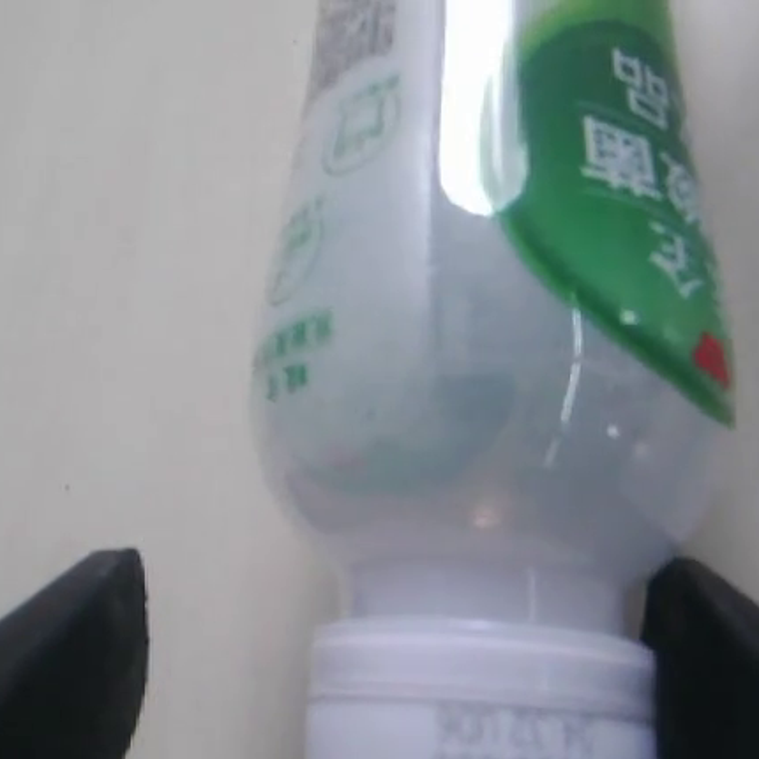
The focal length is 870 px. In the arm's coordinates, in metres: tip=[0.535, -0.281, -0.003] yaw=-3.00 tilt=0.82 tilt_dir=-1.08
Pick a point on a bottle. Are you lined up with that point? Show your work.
Bottle: at (417, 406)
Where the gripper would land if it went straight down: (407, 616)
Error right in the picture ≈ 0.013 m
Error up in the picture ≈ 0.016 m
Picture right, in the arm's axes = (cos(yaw), sin(yaw)) = (cos(-3.00), sin(-3.00)) = (-0.990, -0.141)
Picture up, in the arm's axes = (-sin(yaw), cos(yaw)) = (0.141, -0.990)
Move = error right * picture right + error up * picture up = 0.013 * (-0.990, -0.141) + 0.016 * (0.141, -0.990) = (-0.011, -0.018) m
Goal = tip + move = (0.535, -0.281) + (-0.011, -0.018) = (0.524, -0.299) m
Length of the move = sqrt((-0.011)^2 + (-0.018)^2) = 0.021 m
Lined up (within 0.02 m)? 0.021 >= 0.02, so no
